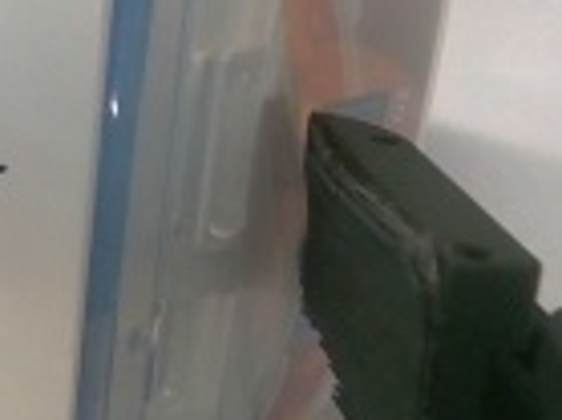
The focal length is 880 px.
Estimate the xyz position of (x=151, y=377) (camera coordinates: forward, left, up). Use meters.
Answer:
(0.092, 0.014, -0.017)

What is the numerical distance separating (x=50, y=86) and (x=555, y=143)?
120mm

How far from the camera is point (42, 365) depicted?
95 millimetres

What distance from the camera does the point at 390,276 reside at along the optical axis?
0.274 ft

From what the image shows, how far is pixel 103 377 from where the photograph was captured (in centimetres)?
8.9

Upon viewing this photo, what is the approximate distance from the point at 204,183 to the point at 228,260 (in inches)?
0.43

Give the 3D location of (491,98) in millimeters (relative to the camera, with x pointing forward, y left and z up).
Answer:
(193, -41, 23)

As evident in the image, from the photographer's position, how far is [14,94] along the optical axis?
0.097 meters

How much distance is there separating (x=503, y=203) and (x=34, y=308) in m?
0.112

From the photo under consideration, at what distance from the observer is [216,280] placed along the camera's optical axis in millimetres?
97

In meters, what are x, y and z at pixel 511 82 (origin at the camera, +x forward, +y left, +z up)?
(0.193, -0.045, 0.026)

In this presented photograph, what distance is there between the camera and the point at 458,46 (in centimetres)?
20.1

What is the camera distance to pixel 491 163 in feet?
0.615

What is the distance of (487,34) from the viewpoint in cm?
19.9

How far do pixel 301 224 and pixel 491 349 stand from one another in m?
0.039

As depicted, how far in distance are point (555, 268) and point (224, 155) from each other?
100 millimetres

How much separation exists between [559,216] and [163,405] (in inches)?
4.17

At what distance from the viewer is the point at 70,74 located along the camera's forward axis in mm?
87
